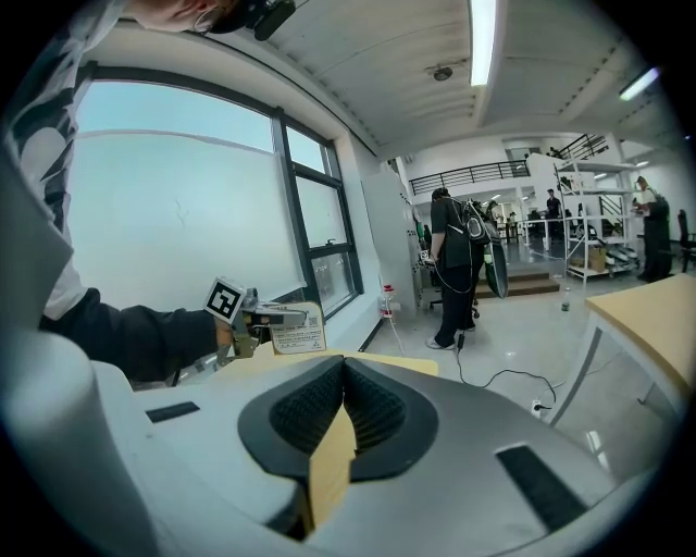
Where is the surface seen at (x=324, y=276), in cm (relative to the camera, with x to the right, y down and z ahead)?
(-20.9, -2.5, 175.2)

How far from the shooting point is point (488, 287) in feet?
6.329

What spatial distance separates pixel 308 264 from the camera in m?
1.385

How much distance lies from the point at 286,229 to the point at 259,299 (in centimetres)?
63.0

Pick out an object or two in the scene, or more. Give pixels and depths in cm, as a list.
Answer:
- card stand (297, 329): 35.0 cm

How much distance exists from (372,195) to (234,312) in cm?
198.0

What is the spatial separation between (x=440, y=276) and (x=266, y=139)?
197.0cm

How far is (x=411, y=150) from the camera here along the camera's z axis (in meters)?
2.391

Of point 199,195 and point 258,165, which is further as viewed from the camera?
point 258,165

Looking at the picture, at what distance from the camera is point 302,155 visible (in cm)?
156.8

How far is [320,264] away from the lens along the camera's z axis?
5.569 ft

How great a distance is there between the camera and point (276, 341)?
1.128ft

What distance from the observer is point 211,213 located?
0.803m

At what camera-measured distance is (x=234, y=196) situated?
925mm

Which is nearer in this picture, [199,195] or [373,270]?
[199,195]

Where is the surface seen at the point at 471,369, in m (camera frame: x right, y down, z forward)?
(0.979, 0.694, 0.984)

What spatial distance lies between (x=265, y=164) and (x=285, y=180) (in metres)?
0.211

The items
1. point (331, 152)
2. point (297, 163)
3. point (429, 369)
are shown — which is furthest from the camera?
point (331, 152)
